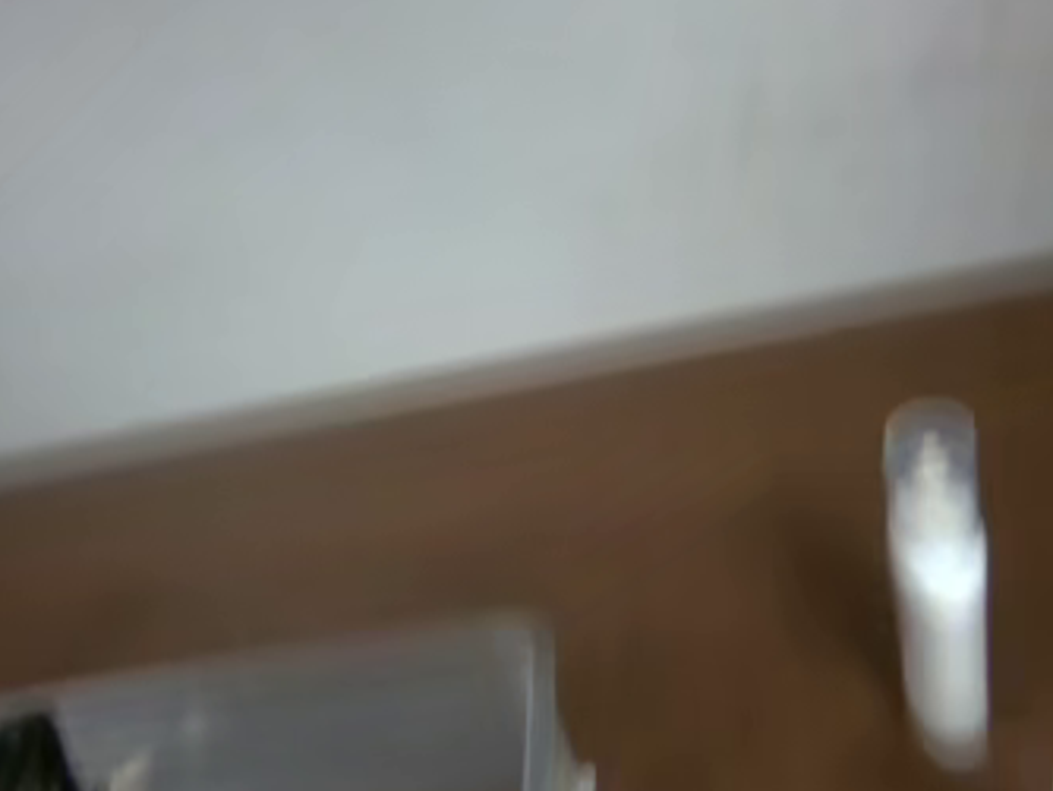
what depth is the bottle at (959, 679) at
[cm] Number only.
38.0
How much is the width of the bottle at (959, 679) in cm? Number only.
2.9
